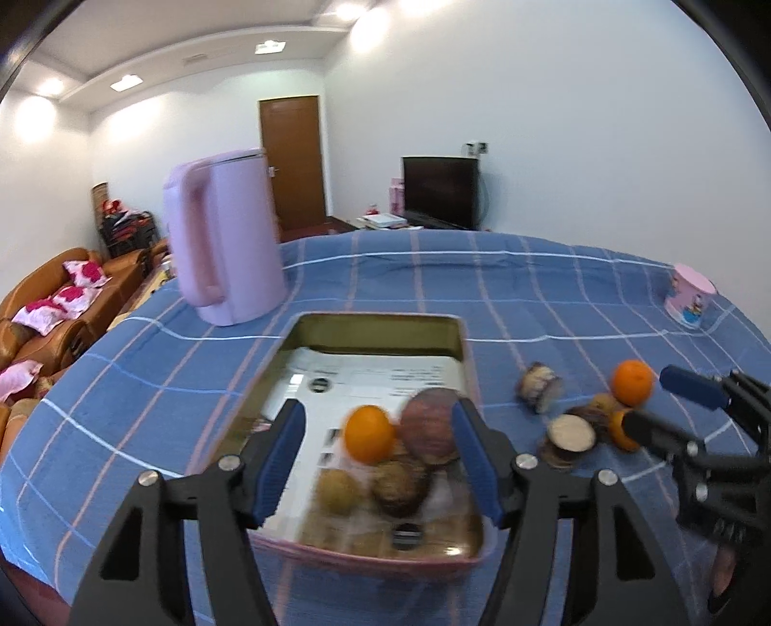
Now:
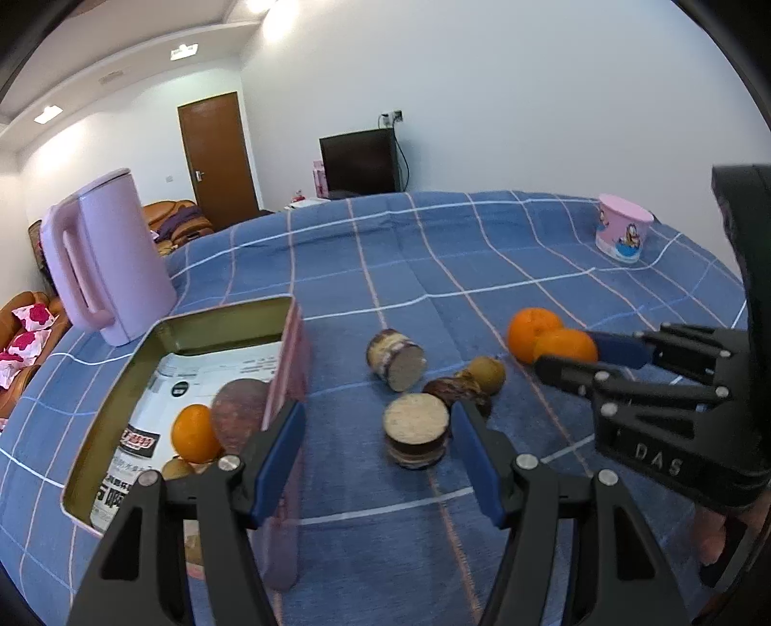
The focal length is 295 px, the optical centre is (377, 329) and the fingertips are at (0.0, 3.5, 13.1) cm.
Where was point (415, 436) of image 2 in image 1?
[572, 445]
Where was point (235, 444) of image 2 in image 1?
[438, 446]
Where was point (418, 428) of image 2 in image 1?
[573, 440]
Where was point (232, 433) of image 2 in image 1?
[439, 436]
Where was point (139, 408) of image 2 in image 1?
[273, 398]
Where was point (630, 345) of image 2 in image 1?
[711, 388]
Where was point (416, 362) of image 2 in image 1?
[557, 391]
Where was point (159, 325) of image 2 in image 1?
[303, 317]
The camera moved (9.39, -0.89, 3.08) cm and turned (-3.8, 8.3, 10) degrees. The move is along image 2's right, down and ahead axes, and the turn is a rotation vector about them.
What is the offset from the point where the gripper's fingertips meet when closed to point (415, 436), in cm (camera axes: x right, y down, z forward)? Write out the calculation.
In image 1: (572, 445)
Lens distortion: too large to triangulate
Estimated depth ≈ 13.6 cm
Right of the camera ≈ 1.9 cm
Down from the camera ≈ 5.2 cm
From the fingertips = (right, down, depth) − fingertips = (1.9, 5.2, 13.6) − (0.0, 3.5, 13.1) = (1.9, 1.7, 0.5) cm
Between the fingers? maybe
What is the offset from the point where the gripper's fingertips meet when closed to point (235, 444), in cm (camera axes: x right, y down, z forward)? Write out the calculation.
In image 1: (438, 446)
Lens distortion: too large to triangulate
Estimated depth ≈ 13.2 cm
Right of the camera ≈ -7.3 cm
Down from the camera ≈ 6.0 cm
From the fingertips = (right, down, depth) − fingertips = (-7.3, 6.0, 13.2) − (0.0, 3.5, 13.1) = (-7.3, 2.5, 0.1) cm
Between the fingers? no
